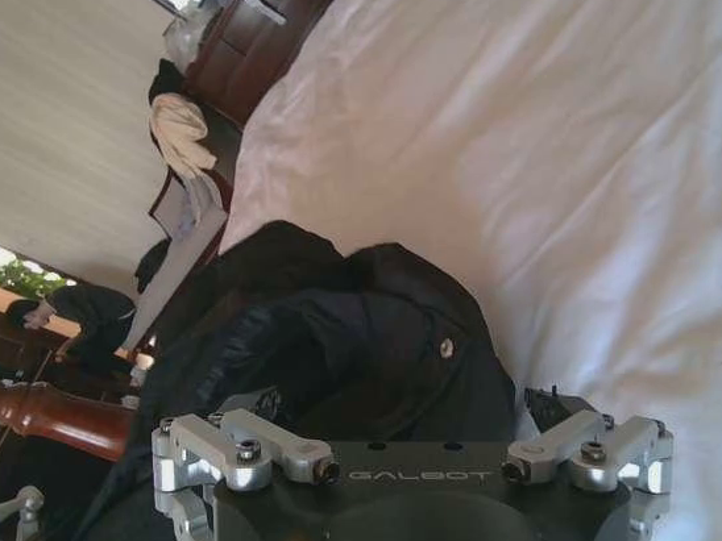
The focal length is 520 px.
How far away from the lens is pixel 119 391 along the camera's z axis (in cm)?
372.5

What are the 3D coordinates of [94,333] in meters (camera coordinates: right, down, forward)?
(-1.915, 0.456, 3.742)

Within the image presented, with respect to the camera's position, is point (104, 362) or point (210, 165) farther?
point (104, 362)

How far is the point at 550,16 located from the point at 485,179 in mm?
179

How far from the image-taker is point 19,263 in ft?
14.581

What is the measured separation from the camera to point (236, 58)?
302.0cm

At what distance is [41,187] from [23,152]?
0.947 feet

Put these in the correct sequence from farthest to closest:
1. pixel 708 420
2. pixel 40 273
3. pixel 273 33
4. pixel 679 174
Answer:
pixel 40 273 → pixel 273 33 → pixel 679 174 → pixel 708 420

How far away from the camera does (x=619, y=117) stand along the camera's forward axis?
35.3cm

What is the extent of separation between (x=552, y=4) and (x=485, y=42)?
94 millimetres

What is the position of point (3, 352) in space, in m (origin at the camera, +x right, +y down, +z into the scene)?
(-3.144, 0.721, 4.587)

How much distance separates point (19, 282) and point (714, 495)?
5510mm

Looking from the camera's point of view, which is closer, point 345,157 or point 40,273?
point 345,157

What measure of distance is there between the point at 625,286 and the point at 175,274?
3585 millimetres

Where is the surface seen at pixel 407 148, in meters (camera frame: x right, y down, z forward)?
(0.057, -0.149, 0.631)

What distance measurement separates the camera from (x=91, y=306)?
3.784m

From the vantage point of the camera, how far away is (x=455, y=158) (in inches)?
20.66

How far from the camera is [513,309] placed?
37.1cm

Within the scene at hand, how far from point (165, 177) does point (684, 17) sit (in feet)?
13.248

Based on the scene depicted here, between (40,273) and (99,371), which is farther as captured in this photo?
(40,273)

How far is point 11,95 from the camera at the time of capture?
3.538 metres

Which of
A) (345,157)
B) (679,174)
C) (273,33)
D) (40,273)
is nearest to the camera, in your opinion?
(679,174)

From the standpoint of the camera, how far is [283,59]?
302.8 cm
